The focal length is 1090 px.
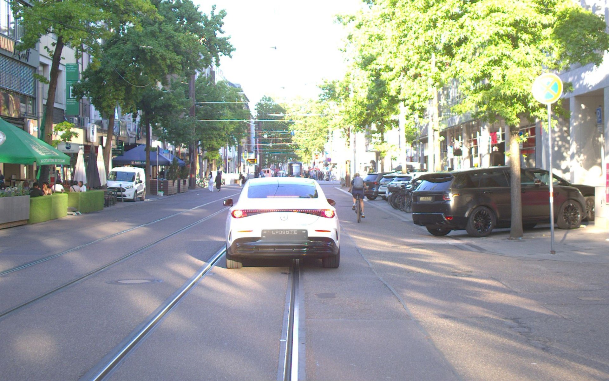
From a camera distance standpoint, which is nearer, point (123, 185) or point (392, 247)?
point (392, 247)

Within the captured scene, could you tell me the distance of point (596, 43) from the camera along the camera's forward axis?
2519 cm

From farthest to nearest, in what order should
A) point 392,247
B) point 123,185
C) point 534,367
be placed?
1. point 123,185
2. point 392,247
3. point 534,367

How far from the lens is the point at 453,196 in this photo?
26718 millimetres

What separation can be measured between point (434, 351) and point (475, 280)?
6492 millimetres

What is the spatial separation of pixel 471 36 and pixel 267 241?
11.4 m

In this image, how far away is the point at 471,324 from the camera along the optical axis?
37.0 feet

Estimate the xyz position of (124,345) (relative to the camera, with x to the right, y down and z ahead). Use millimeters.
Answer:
(-1596, 1419, 9754)

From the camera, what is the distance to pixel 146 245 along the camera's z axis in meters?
23.1

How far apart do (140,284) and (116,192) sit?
4071cm

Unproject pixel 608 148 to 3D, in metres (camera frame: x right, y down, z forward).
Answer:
(9.56, -1.19, 33.97)

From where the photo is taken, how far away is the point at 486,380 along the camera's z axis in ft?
26.9

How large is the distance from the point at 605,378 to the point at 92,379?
3904 millimetres

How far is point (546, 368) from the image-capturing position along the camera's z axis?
28.7ft

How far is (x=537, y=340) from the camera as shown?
10200mm

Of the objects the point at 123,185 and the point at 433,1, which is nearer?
the point at 433,1

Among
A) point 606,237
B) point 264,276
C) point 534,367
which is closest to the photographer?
point 534,367

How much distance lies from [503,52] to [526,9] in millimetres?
1098

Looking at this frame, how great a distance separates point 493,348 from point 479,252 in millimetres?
12654

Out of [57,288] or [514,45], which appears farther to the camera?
[514,45]

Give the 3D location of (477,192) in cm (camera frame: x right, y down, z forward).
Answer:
(435, 15, 2697)

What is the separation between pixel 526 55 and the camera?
25.3 meters

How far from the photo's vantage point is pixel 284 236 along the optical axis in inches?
643
